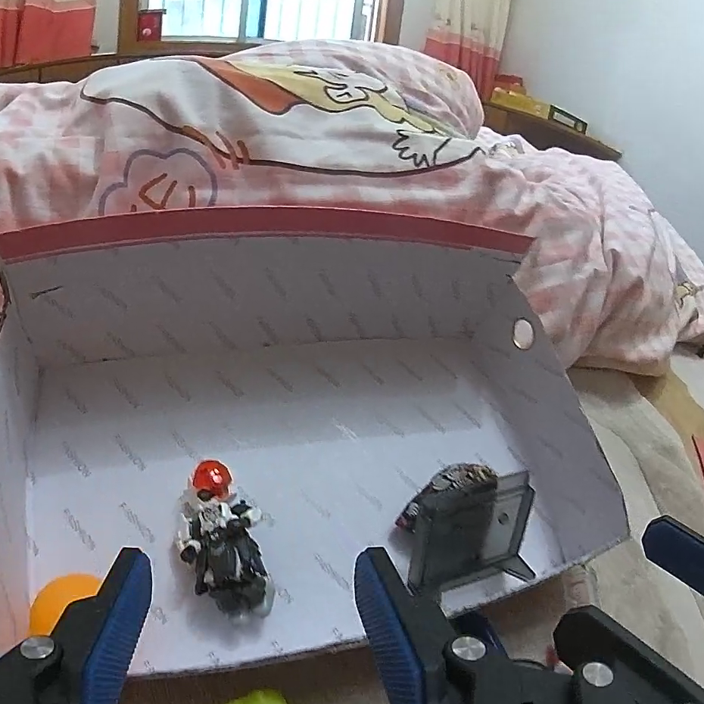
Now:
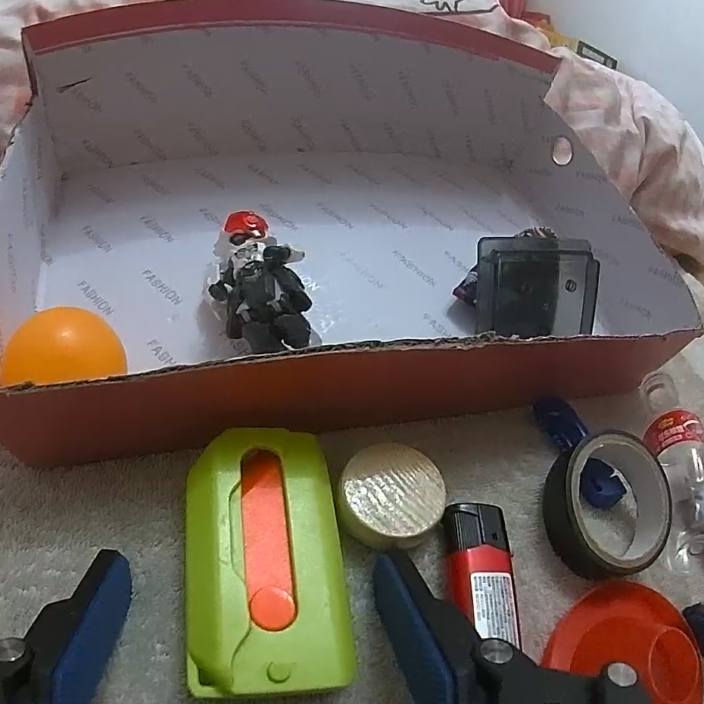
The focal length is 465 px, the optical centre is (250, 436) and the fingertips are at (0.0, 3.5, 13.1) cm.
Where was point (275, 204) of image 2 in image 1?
[240, 421]
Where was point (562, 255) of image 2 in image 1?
[499, 496]
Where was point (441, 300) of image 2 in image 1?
[385, 525]
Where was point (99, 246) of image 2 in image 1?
[78, 468]
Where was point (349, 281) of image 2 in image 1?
[303, 517]
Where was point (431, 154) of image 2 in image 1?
[393, 335]
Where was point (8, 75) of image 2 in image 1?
out of view
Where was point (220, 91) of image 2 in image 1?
[189, 298]
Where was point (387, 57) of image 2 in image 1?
[357, 257]
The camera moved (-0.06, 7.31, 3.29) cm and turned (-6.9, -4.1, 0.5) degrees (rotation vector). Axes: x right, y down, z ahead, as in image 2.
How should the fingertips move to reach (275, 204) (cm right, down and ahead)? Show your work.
In image 1: (240, 421)
Lens distortion: too large to triangulate
Depth by eye ≈ 19.6 cm
Right of the camera ≈ 1.2 cm
Down from the camera ≈ -10.8 cm
From the fingertips = (right, down, depth) - fingertips = (1.2, -10.8, 19.6) - (0.0, 3.5, 13.1) = (1.2, -14.3, 6.5) cm
Between the fingers? no
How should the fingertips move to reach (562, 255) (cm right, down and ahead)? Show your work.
In image 1: (499, 496)
Lens distortion: too large to triangulate
Depth by eye ≈ 14.1 cm
Right of the camera ≈ 12.2 cm
Down from the camera ≈ -7.1 cm
From the fingertips = (right, down, depth) - fingertips = (12.2, -7.1, 14.1) - (0.0, 3.5, 13.1) = (12.2, -10.6, 1.0) cm
Between the fingers? no
